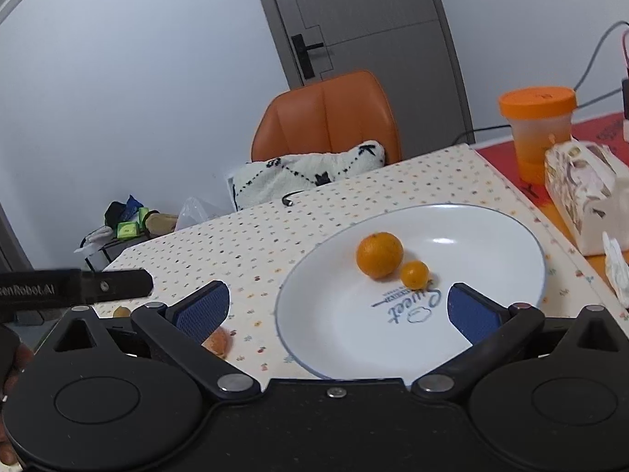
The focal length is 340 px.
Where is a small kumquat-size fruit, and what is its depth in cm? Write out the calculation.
Location: (415, 274)
Opposite edges: (414, 260), (414, 291)
Size in pixels = 291 - 260 = 31 px
Physical size ~ 2.5 cm
Depth = focal length * physical size / size in pixels = 340 * 2.5 / 31 = 27.4 cm
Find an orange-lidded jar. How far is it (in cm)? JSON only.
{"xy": [538, 129], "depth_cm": 33.5}
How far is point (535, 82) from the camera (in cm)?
97.2
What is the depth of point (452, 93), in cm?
167.8
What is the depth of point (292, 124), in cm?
102.3
